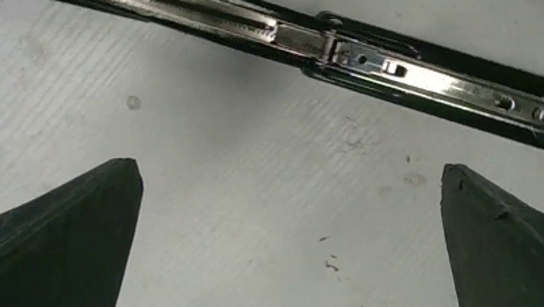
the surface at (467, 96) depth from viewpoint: 26.5 centimeters
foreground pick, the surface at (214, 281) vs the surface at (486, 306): the surface at (486, 306)
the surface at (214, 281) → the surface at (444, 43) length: 16.7 centimeters
